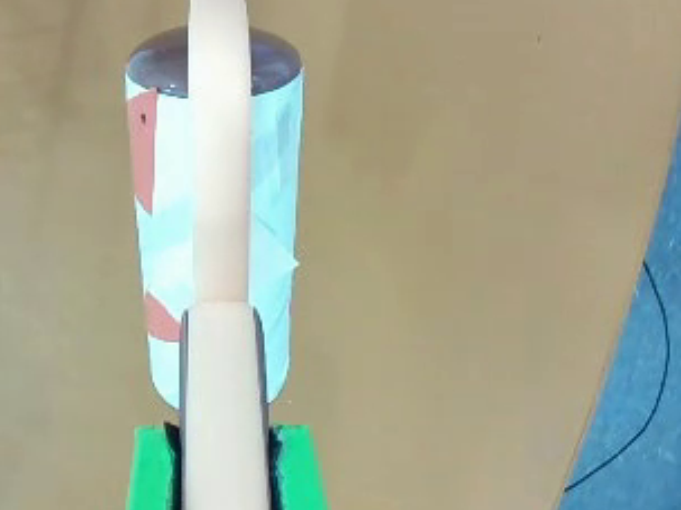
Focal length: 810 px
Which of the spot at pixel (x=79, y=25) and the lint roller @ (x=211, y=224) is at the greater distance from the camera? the spot at pixel (x=79, y=25)
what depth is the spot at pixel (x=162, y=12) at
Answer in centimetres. 38.0 cm
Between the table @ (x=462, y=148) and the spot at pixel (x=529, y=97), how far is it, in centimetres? 4.5 cm
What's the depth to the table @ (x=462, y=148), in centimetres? 41.0 cm
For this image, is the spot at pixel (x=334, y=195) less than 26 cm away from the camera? no
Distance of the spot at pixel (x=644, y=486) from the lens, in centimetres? 134.2 cm
